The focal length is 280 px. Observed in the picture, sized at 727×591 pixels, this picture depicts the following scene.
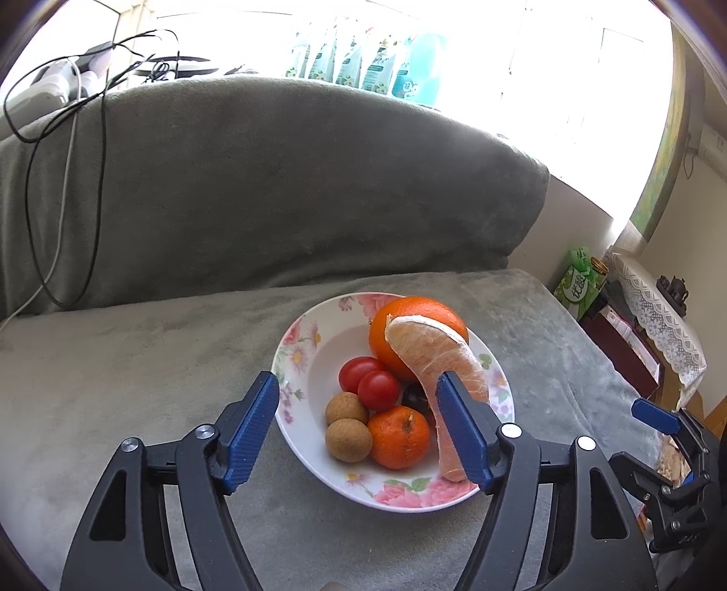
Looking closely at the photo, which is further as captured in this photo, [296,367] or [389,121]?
[389,121]

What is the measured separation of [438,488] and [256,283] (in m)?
0.25

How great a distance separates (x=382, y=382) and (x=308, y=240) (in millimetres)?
171

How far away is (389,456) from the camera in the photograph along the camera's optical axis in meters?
0.14

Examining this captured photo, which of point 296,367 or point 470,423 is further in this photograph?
point 296,367

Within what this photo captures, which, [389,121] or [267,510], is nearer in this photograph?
[267,510]

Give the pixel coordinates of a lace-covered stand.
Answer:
[658,318]

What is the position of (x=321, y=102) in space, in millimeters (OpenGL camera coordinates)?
(-31, 165, -187)

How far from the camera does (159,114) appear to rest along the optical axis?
0.13 meters

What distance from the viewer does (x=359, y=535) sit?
12.3 centimetres

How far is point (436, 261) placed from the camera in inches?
14.62

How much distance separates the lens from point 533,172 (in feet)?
1.07

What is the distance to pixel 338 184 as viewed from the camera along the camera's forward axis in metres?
0.25

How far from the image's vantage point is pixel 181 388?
16.6cm

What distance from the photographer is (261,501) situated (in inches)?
5.04

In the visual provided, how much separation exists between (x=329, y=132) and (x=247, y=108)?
74 millimetres

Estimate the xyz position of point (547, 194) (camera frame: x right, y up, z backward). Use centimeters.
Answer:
(34.5, 19.7, -39.9)

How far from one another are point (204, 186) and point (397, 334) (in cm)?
19.3
